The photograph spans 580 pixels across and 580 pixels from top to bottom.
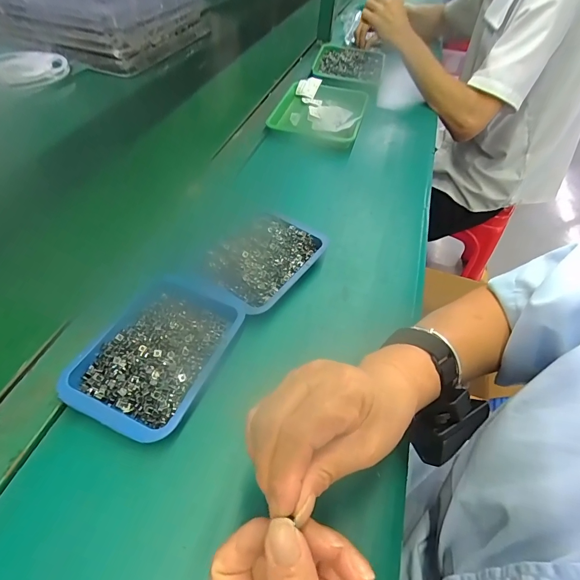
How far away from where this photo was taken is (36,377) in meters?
0.323

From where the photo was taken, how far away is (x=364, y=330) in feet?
1.297

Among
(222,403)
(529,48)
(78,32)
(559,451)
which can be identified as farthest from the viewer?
(78,32)

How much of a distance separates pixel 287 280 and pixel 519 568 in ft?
0.955

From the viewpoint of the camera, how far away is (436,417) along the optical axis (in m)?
0.262

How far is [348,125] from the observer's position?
685 millimetres

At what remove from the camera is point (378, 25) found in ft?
2.531

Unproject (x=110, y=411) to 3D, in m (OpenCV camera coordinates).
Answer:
(-0.150, 0.102, 0.290)

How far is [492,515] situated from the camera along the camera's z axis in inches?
8.88

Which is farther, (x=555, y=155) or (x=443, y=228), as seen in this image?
(x=443, y=228)

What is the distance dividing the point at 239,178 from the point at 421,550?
61.2 cm

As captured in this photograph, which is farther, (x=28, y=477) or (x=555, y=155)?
(x=555, y=155)

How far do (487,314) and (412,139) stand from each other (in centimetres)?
56.9

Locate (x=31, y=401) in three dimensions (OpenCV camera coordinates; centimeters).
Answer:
(-23.0, 10.0, 30.9)

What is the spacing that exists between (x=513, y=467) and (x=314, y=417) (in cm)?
15.1

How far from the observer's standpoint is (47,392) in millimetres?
317

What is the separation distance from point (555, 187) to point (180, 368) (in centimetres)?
112.0

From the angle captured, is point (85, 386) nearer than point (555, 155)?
Yes

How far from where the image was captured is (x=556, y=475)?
0.199m

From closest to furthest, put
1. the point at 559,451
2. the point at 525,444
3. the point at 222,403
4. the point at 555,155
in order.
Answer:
the point at 559,451
the point at 525,444
the point at 222,403
the point at 555,155

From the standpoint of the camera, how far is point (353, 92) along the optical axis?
744 mm

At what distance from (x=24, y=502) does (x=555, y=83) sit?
112.2 centimetres

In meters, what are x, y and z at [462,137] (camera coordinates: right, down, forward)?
(0.387, -0.341, 0.777)
